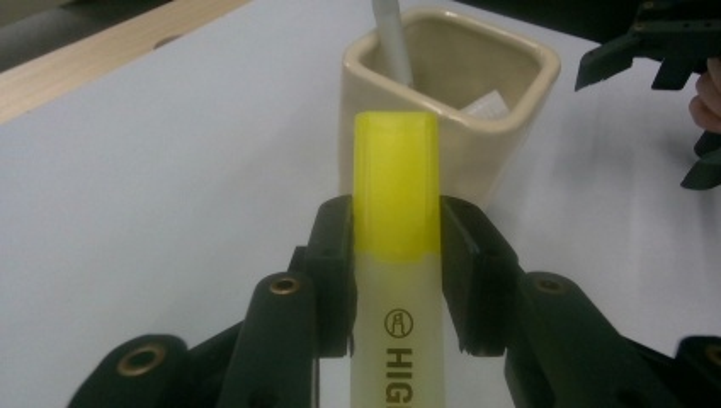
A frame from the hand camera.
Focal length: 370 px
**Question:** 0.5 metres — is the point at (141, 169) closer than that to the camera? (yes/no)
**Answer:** Yes

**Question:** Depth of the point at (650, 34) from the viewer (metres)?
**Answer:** About 0.223 metres

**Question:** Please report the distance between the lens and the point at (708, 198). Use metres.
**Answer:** About 0.274 metres

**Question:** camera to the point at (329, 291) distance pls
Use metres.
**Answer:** About 0.070 metres

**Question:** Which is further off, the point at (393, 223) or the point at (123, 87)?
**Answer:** The point at (123, 87)

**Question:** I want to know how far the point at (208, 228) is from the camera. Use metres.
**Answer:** About 0.222 metres

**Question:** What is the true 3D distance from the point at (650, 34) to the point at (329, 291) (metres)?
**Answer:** About 0.267 metres

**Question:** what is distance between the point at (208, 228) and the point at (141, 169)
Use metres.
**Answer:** About 0.071 metres

